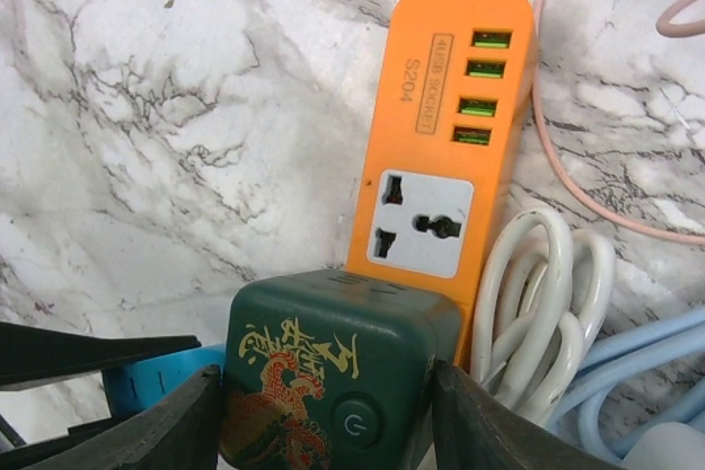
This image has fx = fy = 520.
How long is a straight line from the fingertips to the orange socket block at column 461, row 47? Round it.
11 centimetres
